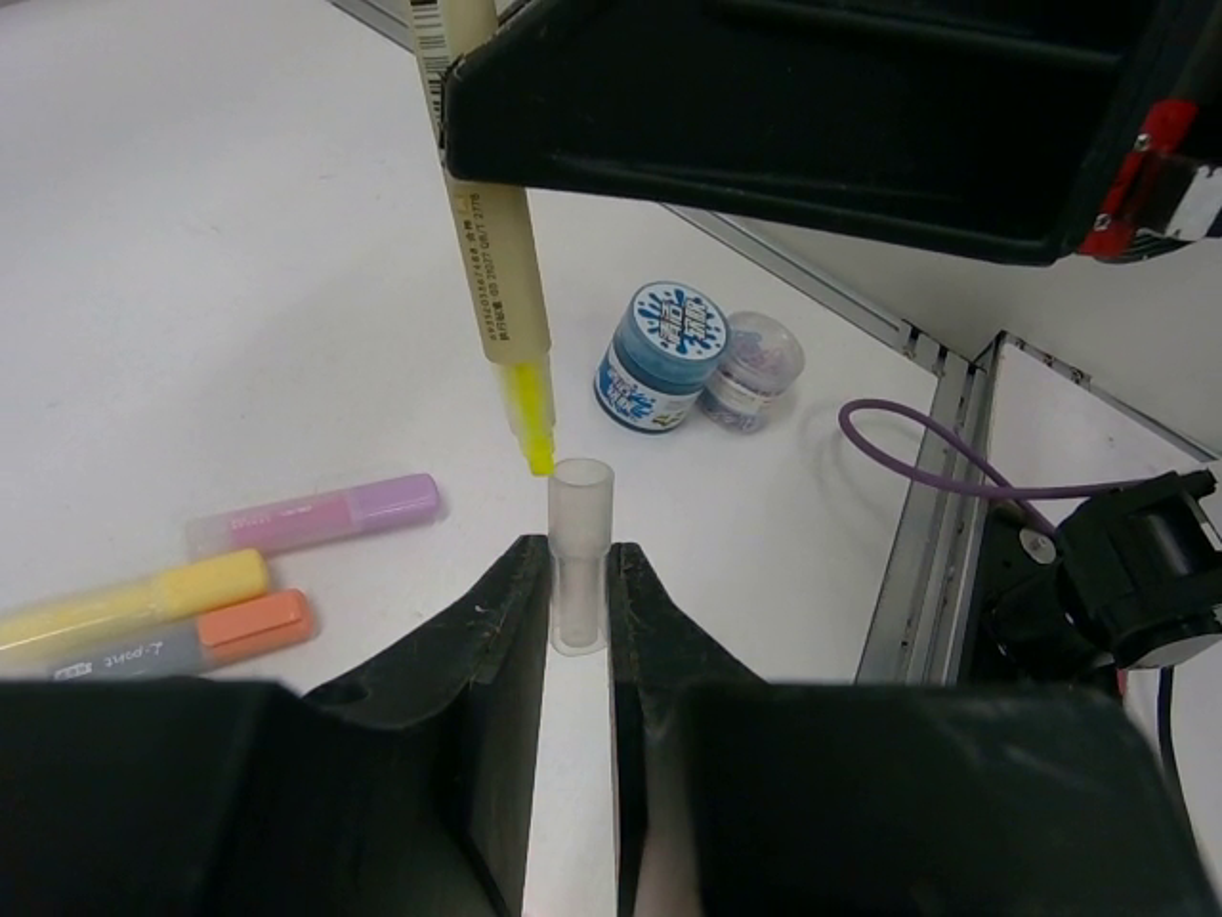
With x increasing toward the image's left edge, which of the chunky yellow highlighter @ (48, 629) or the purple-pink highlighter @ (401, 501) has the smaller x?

the purple-pink highlighter

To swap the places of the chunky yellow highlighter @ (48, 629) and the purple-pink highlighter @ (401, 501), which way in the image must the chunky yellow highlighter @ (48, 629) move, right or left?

right

